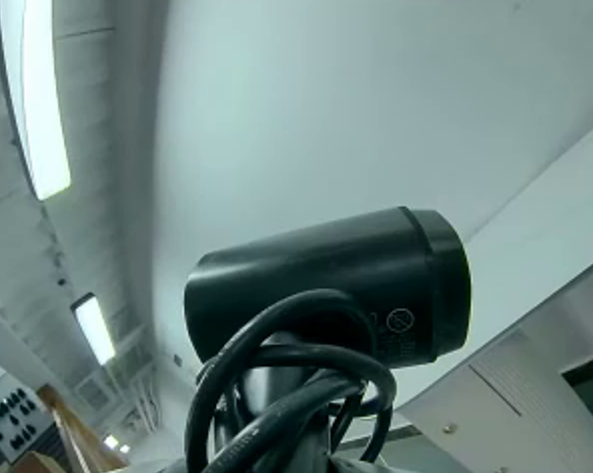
camera to the spot at [497, 91] distance pls
(in cm) Answer in a sentence.
The spot at [497, 91] appears at a camera distance of 75.3 cm.

How much more distant than the spot at [283, 95] is the spot at [151, 197]? (in cm) Answer in a sentence.
Relative to the spot at [283, 95], the spot at [151, 197] is further back by 75.6 cm.

How far away from the viewer does the spot at [115, 425] sit? (in cm) Answer in a sentence.
The distance from the camera to the spot at [115, 425] is 388.7 cm.

Say whether the spot at [475, 271] sits closer to the lens than the spot at [271, 167] does. Answer yes or no.
Yes.

Tell me if the spot at [509, 81] is nearer to the camera than 40 cm. Answer yes or no.
No.

what's the real distance the spot at [151, 197] to the spot at [283, 95]
(in cm) Answer in a sentence.
The segment joining the spot at [151, 197] and the spot at [283, 95] has a length of 118.2 cm.

What distance separates the spot at [271, 167] from the spot at [115, 425]? (in cm) Answer in a sentence.
The spot at [271, 167] and the spot at [115, 425] sit about 519.6 cm from each other.

